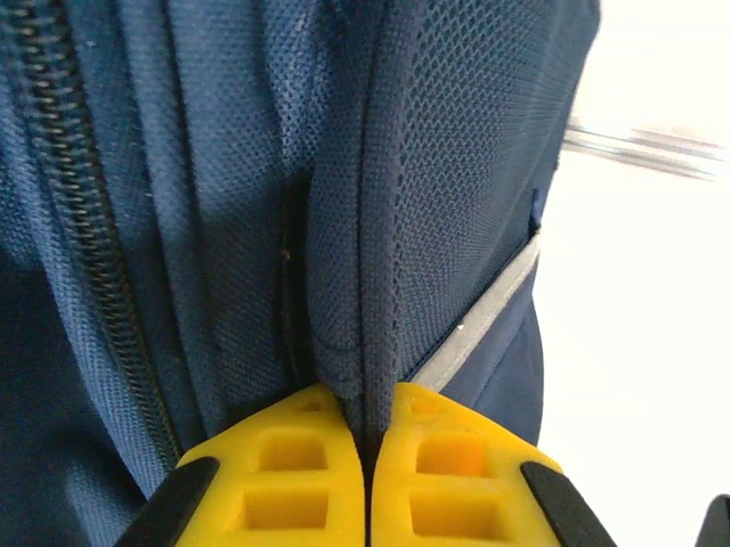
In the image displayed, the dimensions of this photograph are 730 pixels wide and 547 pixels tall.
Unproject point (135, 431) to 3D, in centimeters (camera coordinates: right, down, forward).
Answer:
(-4.4, 3.1, 8.5)

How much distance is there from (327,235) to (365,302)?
12 millimetres

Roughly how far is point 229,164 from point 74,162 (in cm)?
2.0

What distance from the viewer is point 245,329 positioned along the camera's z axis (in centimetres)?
8.0

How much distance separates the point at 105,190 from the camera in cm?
6.3

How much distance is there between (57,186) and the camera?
0.200ft

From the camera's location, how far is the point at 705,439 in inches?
18.96

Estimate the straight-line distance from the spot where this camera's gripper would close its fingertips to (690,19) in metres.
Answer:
0.549

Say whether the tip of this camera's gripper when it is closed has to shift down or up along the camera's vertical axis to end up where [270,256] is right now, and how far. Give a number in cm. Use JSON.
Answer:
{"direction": "up", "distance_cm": 3.2}

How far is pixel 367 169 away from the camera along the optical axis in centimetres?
6.3

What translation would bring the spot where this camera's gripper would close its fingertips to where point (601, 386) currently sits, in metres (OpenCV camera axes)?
(0.282, 0.107, 0.430)

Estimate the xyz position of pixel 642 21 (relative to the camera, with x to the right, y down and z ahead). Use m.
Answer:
(0.292, -0.262, 0.463)

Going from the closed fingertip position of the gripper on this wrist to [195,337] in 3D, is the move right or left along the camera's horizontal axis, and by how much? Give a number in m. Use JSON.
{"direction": "left", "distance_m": 0.030}

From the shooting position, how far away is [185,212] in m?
0.068

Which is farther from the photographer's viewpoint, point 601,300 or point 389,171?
point 601,300

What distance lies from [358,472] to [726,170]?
69.7cm

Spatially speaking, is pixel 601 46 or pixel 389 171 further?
pixel 601 46

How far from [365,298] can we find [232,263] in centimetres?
2.3

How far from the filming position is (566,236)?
23.76 inches

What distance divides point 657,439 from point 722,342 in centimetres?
13.8

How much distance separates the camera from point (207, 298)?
75 mm

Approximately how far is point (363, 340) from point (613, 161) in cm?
67.7

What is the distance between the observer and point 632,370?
52.4 centimetres

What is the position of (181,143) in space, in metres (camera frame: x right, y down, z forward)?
(-0.026, -0.018, 0.063)
